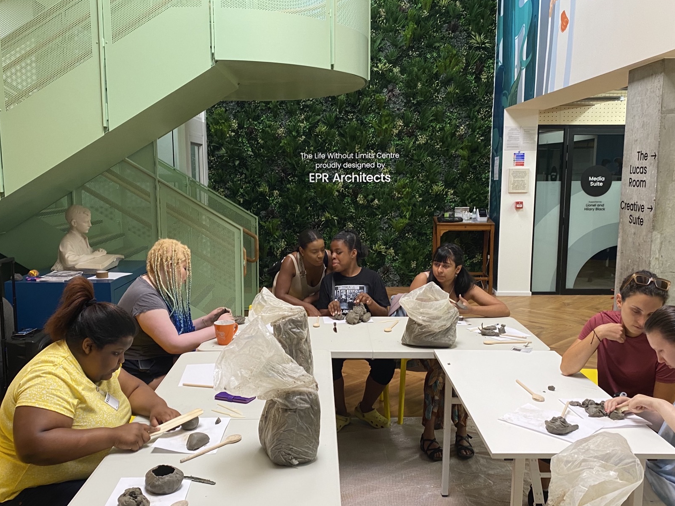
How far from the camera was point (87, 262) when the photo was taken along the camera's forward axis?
5.84m

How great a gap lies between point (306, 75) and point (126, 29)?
165cm

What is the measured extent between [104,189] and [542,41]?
5.04 metres

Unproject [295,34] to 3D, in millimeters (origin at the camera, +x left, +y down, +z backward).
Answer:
(349, -1788, -5151)

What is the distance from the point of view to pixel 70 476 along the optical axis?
203 centimetres

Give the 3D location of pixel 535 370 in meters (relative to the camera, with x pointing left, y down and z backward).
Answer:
(-0.97, 0.58, -3.05)

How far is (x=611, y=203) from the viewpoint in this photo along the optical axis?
868 cm

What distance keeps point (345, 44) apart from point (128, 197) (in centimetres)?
277

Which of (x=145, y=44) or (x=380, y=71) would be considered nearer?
(x=145, y=44)

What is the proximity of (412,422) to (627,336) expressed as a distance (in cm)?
191

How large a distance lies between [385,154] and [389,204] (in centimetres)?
74

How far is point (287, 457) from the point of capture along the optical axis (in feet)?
6.30

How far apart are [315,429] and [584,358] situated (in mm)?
1543

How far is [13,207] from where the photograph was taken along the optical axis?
516 cm

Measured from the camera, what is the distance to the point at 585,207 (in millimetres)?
8730

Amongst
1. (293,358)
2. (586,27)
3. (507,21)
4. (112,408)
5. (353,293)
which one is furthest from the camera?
(507,21)

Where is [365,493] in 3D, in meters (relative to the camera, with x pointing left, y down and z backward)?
(-0.15, 1.33, -3.39)

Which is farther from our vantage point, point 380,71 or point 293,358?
point 380,71

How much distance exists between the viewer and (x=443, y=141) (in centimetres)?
922

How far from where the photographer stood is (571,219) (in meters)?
8.78

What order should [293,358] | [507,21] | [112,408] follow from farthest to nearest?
[507,21], [293,358], [112,408]

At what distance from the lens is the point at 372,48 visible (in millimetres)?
9070

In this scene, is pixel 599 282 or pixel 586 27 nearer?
pixel 586 27
